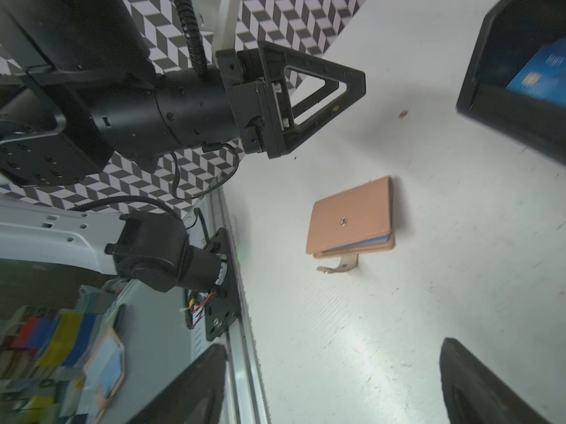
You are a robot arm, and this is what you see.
I need to move sideways to line up with the card holder at (351, 226), and the move is 4.1 cm right.
As far as I can tell, the card holder at (351, 226) is 24.7 cm from the camera.
